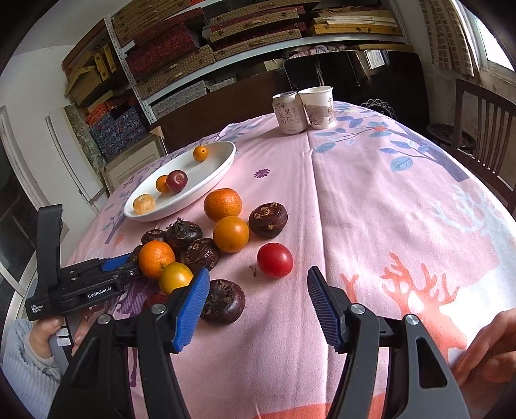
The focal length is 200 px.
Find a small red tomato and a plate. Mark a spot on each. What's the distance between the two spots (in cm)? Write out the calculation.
Small red tomato: at (274, 261), depth ≈ 15.5 cm
Plate: at (206, 179), depth ≈ 27.7 cm
Gap across the image ≈ 12.7 cm
Depth gap = 27.7 - 15.5 = 12.2 cm
Straight-line distance = sqrt(gap across the image^2 + depth gap^2) = sqrt(12.7^2 + 12.2^2) = 17.6 cm
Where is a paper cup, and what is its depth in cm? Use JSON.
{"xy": [318, 99], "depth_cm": 32.1}
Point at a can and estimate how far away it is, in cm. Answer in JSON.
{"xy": [287, 105], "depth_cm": 35.4}
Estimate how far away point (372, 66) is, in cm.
162.6
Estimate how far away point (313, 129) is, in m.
0.38
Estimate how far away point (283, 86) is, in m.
0.96
